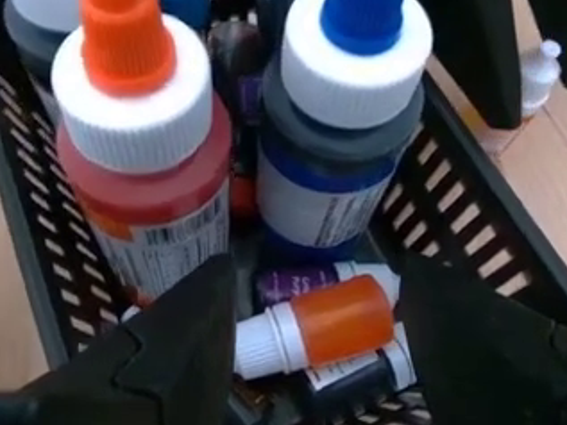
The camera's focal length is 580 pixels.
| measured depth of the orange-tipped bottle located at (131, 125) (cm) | 9 |
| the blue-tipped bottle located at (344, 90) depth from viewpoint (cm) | 10 |
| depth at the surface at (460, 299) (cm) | 8 |
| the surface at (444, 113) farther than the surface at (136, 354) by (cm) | 8 |
